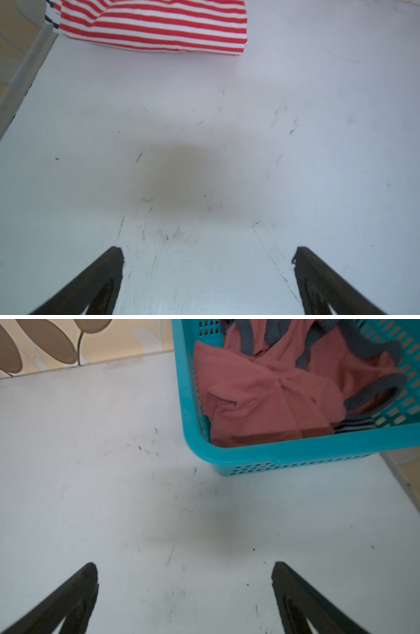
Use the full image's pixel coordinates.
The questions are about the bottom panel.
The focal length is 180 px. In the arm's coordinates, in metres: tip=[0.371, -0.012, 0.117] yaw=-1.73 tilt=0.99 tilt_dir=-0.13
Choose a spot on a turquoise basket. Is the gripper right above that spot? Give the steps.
Turquoise basket: pixel (309, 449)
Where the gripper would land: (186, 575)
Error right in the picture ~ 0.091 m
Error up in the picture ~ 0.071 m
Picture right, in the arm's axes = (cos(yaw), sin(yaw)) = (cos(-1.73), sin(-1.73)) = (-0.159, -0.987)
Picture up, in the arm's axes = (-sin(yaw), cos(yaw)) = (0.987, -0.159)
Move = error right * picture right + error up * picture up = 0.091 * (-0.159, -0.987) + 0.071 * (0.987, -0.159) = (0.056, -0.101) m
New position = tip + move = (0.371, -0.012) + (0.056, -0.101) = (0.427, -0.113) m
Distance to move = sqrt(0.056**2 + (-0.101)**2) = 0.115 m
Lined up (within 0.02 m)? 0.115 >= 0.02, so no
